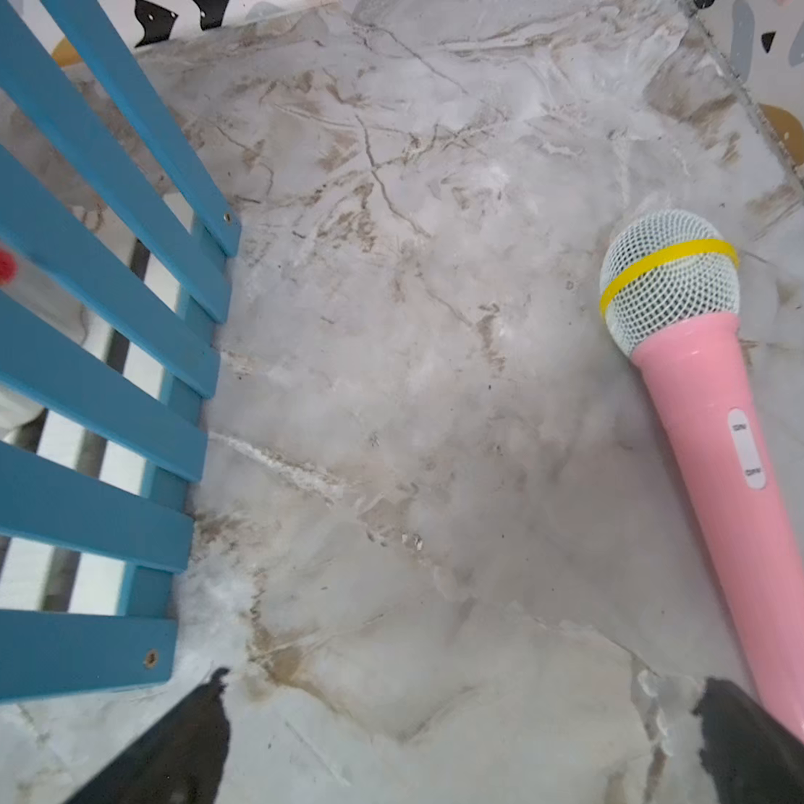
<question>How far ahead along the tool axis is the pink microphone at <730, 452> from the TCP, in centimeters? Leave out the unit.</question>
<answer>8.2</answer>
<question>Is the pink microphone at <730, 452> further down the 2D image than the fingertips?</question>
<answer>no</answer>
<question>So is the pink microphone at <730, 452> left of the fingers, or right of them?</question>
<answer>right</answer>
